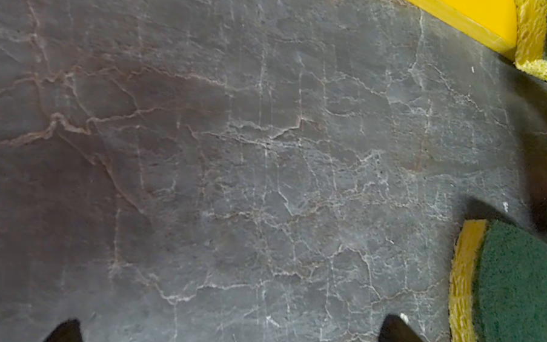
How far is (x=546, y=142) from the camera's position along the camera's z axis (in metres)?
0.30

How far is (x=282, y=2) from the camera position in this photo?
0.19 meters

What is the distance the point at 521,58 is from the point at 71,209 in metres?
0.27

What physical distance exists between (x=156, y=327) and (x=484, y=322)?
0.16m

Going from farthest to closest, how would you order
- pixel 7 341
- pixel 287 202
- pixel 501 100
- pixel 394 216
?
pixel 501 100
pixel 394 216
pixel 287 202
pixel 7 341

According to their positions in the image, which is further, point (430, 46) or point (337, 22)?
point (430, 46)

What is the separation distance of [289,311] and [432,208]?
0.10 meters

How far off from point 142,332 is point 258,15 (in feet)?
0.43

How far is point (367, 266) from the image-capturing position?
0.696ft

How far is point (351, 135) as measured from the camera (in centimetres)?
21.0

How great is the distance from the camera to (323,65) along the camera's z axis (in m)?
0.20

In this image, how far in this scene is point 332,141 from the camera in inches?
8.03

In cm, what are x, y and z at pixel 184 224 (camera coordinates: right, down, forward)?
(-3.6, 1.9, 16.4)

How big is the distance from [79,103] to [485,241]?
0.21 m

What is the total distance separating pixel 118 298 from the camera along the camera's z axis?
0.494ft

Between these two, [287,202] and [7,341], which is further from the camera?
[287,202]

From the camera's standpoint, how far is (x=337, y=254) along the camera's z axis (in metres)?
0.20

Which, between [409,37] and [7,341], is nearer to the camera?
[7,341]

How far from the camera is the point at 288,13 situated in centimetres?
19.3

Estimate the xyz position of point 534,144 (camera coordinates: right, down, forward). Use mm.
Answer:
(171, -19, 292)

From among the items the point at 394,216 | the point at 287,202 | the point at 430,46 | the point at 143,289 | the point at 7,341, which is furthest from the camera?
the point at 430,46

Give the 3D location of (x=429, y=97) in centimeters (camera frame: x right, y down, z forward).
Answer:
(8.8, -4.1, 24.2)

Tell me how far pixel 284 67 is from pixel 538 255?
167mm
